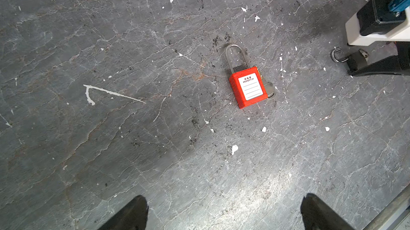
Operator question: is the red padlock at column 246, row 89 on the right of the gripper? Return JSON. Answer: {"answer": true}
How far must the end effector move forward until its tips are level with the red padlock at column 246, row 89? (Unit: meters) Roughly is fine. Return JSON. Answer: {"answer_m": 0.15}
